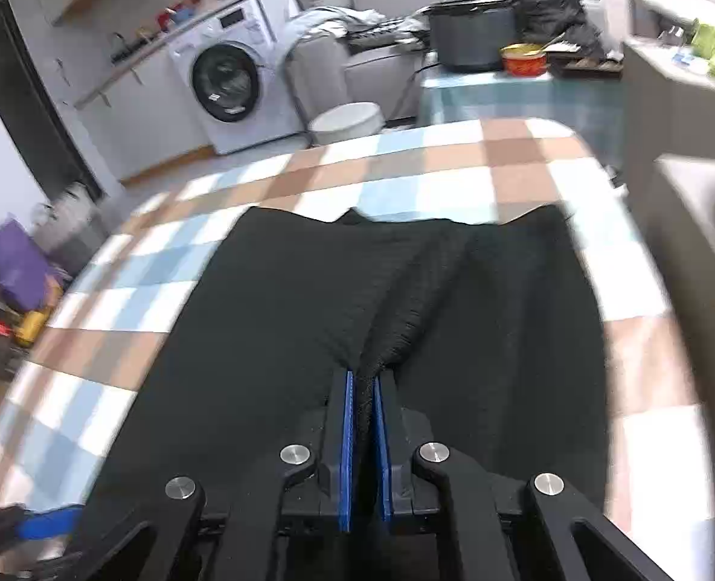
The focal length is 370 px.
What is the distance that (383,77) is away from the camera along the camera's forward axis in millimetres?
1615

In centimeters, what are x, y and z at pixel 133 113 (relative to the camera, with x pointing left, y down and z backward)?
(176.4, -139.1, -227.6)

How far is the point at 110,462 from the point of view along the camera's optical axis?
0.605 ft

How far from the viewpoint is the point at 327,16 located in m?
1.507

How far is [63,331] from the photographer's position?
396mm

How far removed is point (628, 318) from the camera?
0.645ft

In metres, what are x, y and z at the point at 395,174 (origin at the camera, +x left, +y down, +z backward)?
(-0.044, -0.133, -0.409)

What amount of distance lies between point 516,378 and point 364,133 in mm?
1487

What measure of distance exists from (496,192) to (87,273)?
60.7 cm

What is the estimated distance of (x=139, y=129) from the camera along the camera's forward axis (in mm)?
2377

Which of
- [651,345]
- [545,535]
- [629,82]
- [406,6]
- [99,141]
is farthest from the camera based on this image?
[99,141]

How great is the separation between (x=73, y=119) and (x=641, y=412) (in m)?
3.670

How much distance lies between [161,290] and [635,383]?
0.441 meters

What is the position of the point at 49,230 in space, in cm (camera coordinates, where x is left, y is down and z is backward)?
(147.9, -28.8, -129.9)

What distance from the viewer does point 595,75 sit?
74.1cm

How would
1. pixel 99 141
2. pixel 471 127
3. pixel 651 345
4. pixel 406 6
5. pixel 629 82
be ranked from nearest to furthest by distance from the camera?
pixel 651 345, pixel 471 127, pixel 629 82, pixel 406 6, pixel 99 141

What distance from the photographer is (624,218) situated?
25.7 cm

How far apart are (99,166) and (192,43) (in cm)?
157.3

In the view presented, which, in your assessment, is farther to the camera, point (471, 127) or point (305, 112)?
point (305, 112)

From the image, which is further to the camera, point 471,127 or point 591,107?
point 591,107

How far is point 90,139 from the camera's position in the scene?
7.951 ft

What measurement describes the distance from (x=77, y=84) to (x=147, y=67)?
975mm

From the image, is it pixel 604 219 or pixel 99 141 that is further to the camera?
pixel 99 141
